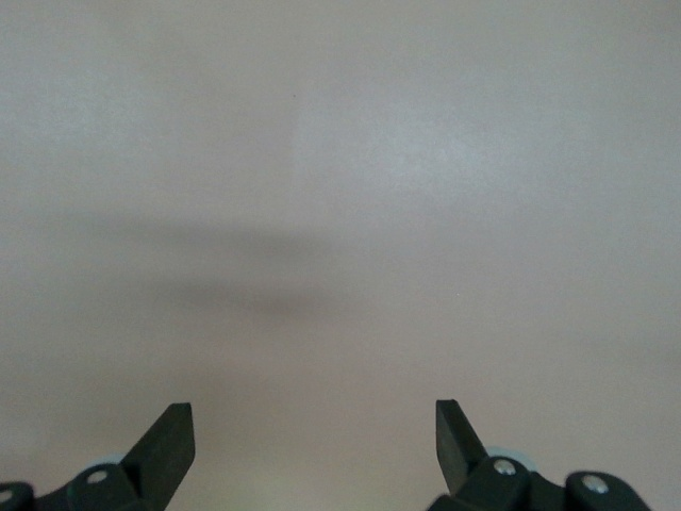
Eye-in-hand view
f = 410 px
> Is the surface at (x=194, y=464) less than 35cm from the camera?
no
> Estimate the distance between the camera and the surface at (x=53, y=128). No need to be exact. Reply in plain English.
The surface at (x=53, y=128) sits about 56cm away.
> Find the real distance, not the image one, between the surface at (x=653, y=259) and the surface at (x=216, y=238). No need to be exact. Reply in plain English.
It's about 60cm.
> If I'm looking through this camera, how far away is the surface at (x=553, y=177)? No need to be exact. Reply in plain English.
Looks like 55cm.
